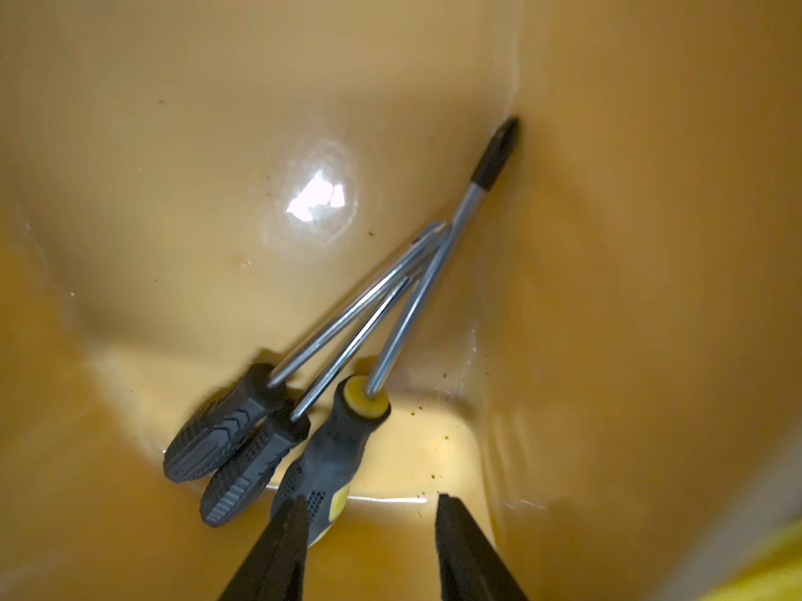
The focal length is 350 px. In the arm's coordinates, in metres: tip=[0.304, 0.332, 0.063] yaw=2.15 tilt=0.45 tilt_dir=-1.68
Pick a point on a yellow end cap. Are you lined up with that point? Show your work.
Yellow end cap: at (369, 408)
Going straight down, the gripper lands at: (414, 439)
Gap right in the picture ≈ -0.011 m
Gap up in the picture ≈ 0.018 m
Picture right, in the arm's axes = (cos(yaw), sin(yaw)) = (cos(2.15), sin(2.15)) = (-0.547, 0.837)
Picture up, in the arm's axes = (-sin(yaw), cos(yaw)) = (-0.837, -0.547)
Move = gap right × picture right + gap up × picture up = -0.011 × (-0.547, 0.837) + 0.018 × (-0.837, -0.547) = (-0.009, -0.019) m
New position = tip + move = (0.304, 0.332) + (-0.009, -0.019) = (0.295, 0.313) m
Distance to move = √((-0.009)² + (-0.019)²) = 0.021 m
Lined up (within 0.02 m)? 0.021 ≥ 0.02, so no
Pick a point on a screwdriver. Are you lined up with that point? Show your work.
Screwdriver: at (216, 430)
Going straight down, the gripper lands at: (414, 439)
Gap right in the picture ≈ -0.067 m
Gap up in the picture ≈ 0.006 m
Picture right, in the arm's axes = (cos(yaw), sin(yaw)) = (cos(2.15), sin(2.15)) = (-0.547, 0.837)
Picture up, in the arm's axes = (-sin(yaw), cos(yaw)) = (-0.837, -0.547)
Move = gap right × picture right + gap up × picture up = -0.067 × (-0.547, 0.837) + 0.006 × (-0.837, -0.547) = (0.032, -0.059) m
New position = tip + move = (0.304, 0.332) + (0.032, -0.059) = (0.336, 0.273) m
Distance to move = √(0.032² + (-0.059)²) = 0.067 m
Lined up (within 0.02 m)? 0.067 ≥ 0.02, so no
